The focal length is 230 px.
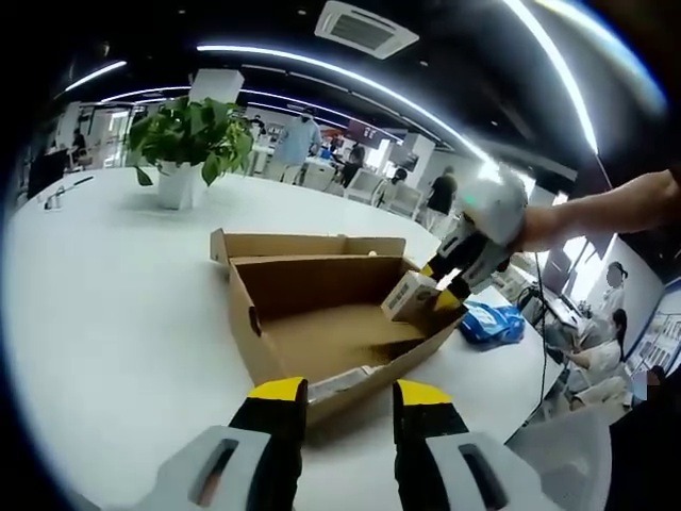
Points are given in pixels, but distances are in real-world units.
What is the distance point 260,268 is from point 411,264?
25.2 cm

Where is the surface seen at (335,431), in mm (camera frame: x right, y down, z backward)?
(-14, 152, -183)

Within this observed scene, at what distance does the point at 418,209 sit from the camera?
3.213 metres

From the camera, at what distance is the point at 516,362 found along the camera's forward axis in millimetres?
391

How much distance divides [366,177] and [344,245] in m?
2.312

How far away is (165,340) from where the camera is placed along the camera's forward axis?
0.594 ft

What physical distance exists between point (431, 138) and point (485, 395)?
5.990m

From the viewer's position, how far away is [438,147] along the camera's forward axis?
482.2 centimetres

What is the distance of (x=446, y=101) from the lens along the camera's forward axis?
2.725m

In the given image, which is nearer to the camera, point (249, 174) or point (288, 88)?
point (249, 174)

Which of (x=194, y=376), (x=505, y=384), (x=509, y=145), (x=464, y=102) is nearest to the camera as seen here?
(x=194, y=376)

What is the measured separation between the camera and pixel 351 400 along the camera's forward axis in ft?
0.597

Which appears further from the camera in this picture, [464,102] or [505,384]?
[464,102]

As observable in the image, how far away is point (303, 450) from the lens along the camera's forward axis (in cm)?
15.5

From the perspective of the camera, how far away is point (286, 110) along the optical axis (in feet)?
14.540

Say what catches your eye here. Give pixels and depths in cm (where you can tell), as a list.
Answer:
- white round table [106, 297]
- open brown shoe box [325, 319]: 31.4 cm
- potted plant [189, 144]: 31.4 cm
- small white printed carton [410, 296]: 26.2 cm
- blue bag [493, 323]: 41.6 cm

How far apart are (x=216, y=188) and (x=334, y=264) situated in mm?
628

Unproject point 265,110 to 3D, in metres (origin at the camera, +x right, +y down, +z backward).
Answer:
(-2.187, -4.300, -4.292)
